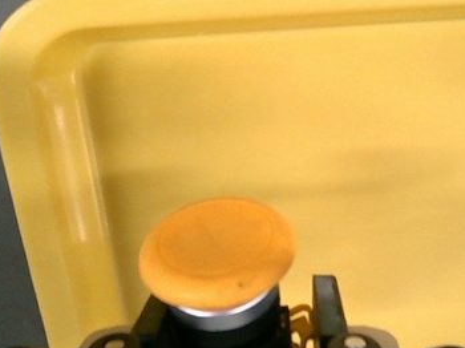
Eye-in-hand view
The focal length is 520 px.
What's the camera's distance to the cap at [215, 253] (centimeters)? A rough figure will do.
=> 13
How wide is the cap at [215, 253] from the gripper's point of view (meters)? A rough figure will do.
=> 0.04
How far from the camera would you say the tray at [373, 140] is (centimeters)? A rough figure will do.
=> 23
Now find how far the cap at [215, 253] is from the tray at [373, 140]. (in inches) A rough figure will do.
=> 5
